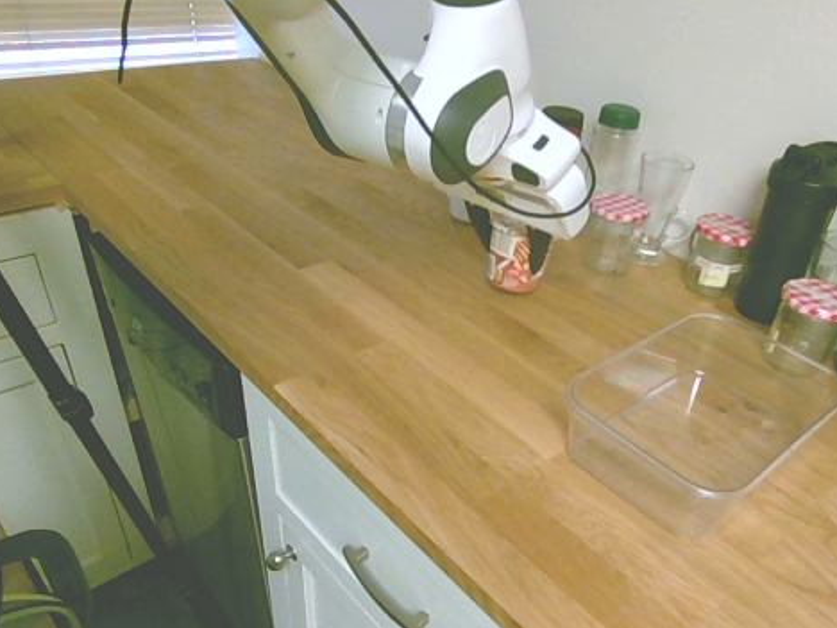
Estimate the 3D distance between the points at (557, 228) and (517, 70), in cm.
17.3
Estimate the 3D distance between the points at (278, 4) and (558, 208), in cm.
35.4
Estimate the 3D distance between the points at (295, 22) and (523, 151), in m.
0.245
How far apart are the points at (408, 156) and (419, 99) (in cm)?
4.7
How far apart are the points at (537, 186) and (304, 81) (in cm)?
23.8
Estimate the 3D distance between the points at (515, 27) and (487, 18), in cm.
3.5
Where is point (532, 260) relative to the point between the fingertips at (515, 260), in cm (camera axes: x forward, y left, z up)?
-4.2, -1.7, -0.8
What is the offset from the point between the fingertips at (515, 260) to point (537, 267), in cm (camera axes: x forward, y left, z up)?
-3.8, -2.4, -1.5
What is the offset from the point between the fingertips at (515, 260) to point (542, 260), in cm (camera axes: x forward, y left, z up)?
-3.5, -3.0, -0.6
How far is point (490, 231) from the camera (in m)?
0.860
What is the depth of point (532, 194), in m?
0.735
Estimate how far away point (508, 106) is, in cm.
61.3
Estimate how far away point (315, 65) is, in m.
0.571
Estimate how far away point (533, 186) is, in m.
0.696
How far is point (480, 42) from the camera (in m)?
0.582
